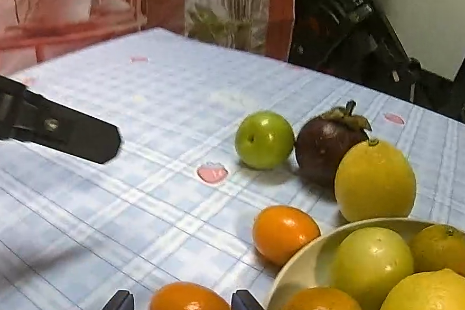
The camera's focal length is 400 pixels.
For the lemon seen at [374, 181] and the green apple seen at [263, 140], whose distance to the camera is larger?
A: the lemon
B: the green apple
B
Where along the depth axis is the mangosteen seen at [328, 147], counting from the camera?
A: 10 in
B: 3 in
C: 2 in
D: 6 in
A
